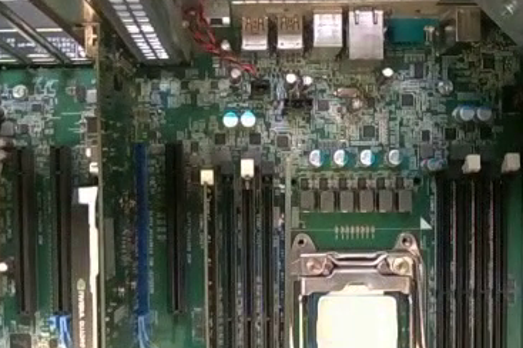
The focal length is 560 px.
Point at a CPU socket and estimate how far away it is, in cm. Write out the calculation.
Pixel: (359, 341)
Edges: (294, 327), (423, 327)
Apparent span = 423 - 294 = 129 px
Physical span ≈ 7.0 cm
Distance from the camera = focal length * physical span / apparent span = 560 * 7.0 / 129 = 30.4 cm
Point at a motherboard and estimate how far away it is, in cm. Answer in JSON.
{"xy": [160, 241], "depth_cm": 30.4}
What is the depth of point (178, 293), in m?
0.300
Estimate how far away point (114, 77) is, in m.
0.252
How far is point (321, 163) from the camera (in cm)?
29.3
